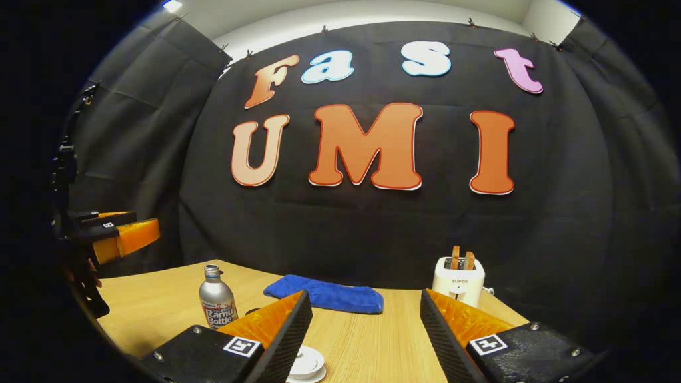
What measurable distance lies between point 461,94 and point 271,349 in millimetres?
793

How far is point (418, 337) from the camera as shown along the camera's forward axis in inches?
13.19

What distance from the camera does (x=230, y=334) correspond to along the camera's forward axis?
7.5cm

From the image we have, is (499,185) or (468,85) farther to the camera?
(468,85)

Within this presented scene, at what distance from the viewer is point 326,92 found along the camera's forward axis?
760 millimetres

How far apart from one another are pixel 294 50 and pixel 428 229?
1.141m

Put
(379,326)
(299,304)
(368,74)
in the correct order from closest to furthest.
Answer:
(299,304), (379,326), (368,74)

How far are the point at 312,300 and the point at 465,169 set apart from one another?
2.032 ft

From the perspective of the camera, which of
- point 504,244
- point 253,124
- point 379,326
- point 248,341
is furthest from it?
point 253,124

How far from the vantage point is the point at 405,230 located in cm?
61.3

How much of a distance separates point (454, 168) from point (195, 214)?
117.7 cm

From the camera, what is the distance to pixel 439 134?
58.1 cm

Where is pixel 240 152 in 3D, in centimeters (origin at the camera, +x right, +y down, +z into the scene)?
(-44.3, -19.4, 85.3)

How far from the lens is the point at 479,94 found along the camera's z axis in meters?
0.534

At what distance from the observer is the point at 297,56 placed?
86.0cm

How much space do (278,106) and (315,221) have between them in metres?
0.570

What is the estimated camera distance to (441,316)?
0.301ft

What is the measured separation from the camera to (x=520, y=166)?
0.466 meters

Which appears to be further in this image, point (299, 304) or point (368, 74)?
point (368, 74)

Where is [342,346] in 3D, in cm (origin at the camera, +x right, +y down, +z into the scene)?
(-0.8, 35.1, 32.4)

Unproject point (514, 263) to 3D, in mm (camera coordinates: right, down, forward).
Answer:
(536, 252, 466)

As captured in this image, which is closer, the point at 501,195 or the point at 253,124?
the point at 501,195

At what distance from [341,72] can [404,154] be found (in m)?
0.494
